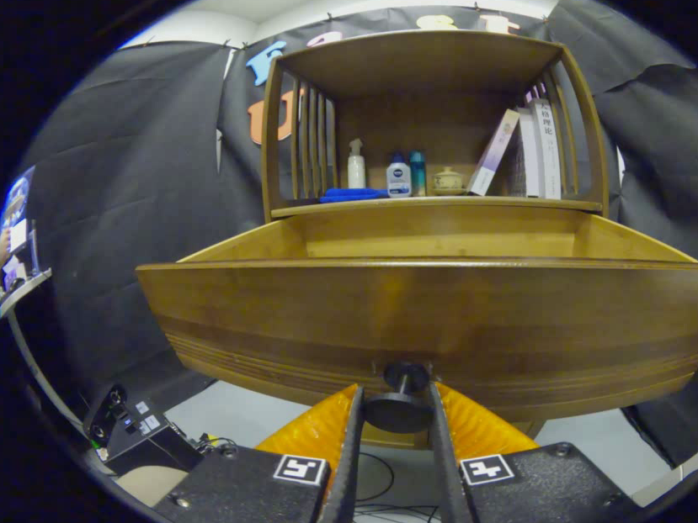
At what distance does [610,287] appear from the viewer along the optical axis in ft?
0.312

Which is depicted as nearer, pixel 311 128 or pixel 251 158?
pixel 311 128

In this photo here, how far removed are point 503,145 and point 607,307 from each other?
473 mm

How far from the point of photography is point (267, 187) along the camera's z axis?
0.424 meters

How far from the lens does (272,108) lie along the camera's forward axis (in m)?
0.403

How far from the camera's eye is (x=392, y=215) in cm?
42.6

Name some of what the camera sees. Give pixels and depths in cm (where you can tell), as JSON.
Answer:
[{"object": "dark round knob", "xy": [402, 407], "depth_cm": 11.1}, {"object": "white spray bottle", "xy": [355, 165], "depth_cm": 66.5}, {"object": "black box", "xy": [130, 429]}, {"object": "small lidded jar", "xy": [449, 180], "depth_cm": 57.2}, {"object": "wooden drawer", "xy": [436, 309], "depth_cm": 13.4}]

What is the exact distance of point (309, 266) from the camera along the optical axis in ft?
0.497

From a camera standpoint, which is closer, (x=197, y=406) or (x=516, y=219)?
(x=516, y=219)

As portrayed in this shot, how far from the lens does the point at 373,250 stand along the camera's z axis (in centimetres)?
46.5

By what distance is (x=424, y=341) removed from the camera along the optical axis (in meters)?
0.144

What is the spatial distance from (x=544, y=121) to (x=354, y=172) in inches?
18.86

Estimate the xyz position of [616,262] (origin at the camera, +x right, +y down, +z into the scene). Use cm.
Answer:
(14.2, -0.3, 9.2)

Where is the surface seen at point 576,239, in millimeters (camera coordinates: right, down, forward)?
(357, -51, 319)

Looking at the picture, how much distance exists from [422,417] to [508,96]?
2.743ft

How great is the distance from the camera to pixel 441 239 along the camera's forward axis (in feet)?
1.370

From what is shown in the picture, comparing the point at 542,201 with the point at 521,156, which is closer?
the point at 542,201

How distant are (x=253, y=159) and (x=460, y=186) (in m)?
0.940
